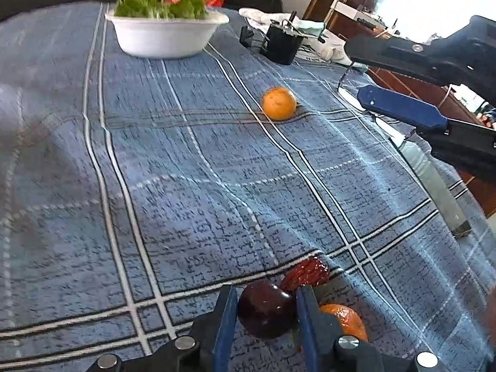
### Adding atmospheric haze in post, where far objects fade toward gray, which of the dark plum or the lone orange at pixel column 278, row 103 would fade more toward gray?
the lone orange

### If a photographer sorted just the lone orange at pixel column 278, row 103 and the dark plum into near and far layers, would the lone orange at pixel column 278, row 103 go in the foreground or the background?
the background

